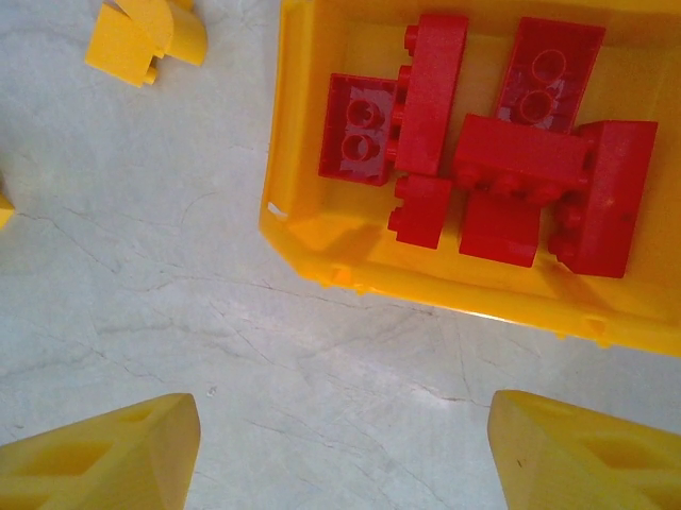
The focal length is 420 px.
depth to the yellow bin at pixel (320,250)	170 mm
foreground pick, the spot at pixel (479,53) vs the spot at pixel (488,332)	the spot at pixel (479,53)
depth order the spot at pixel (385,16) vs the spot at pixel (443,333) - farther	the spot at pixel (443,333)
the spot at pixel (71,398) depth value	321 mm
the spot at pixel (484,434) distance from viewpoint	243 mm
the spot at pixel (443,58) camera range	170 mm
